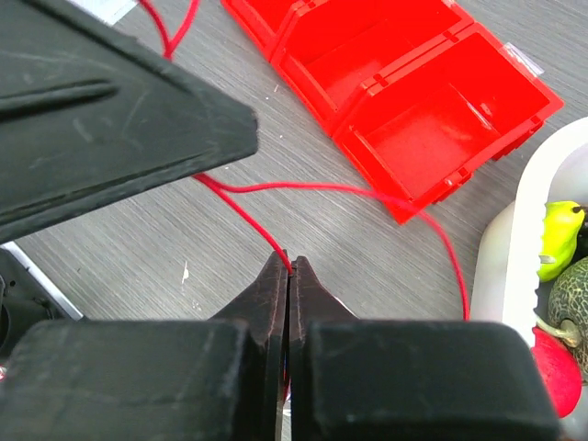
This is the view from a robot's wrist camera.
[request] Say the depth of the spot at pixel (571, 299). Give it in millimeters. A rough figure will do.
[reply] 280mm
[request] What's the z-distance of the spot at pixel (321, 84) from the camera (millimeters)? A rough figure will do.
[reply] 433mm
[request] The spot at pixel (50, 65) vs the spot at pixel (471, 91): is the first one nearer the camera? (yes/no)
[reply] yes
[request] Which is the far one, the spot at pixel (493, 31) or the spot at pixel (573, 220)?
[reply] the spot at pixel (493, 31)
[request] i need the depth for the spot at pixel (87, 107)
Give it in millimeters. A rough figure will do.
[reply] 76mm
